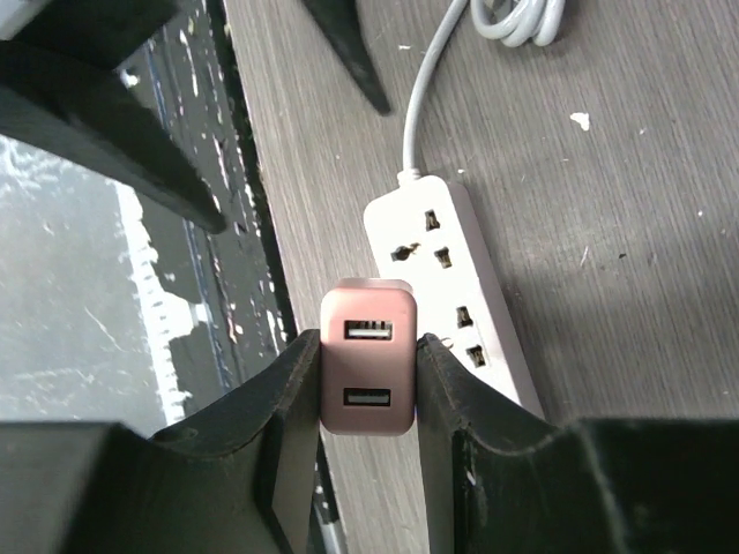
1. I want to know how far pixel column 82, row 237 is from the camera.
16.4 inches.
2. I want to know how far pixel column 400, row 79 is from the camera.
11.0 inches.
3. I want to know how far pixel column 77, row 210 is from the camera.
16.5 inches.
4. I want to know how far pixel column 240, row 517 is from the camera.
2.4 inches.
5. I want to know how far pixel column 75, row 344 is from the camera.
16.7 inches.
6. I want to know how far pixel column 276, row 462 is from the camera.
3.0 inches.
